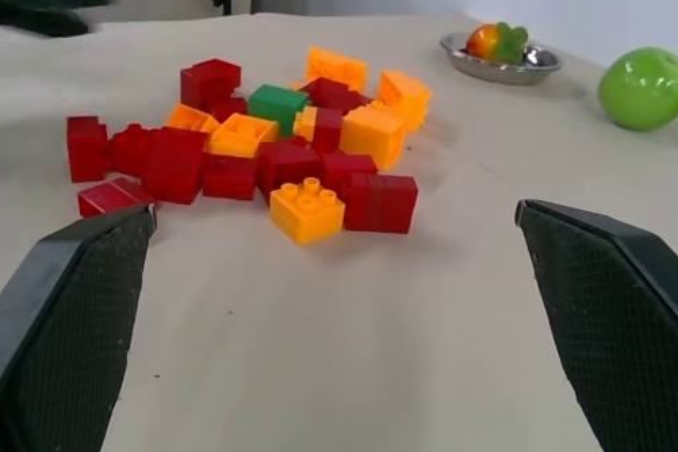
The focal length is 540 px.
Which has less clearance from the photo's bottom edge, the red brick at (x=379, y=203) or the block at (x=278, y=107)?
The red brick

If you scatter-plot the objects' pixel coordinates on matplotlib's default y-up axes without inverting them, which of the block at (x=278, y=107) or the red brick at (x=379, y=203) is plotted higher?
The red brick

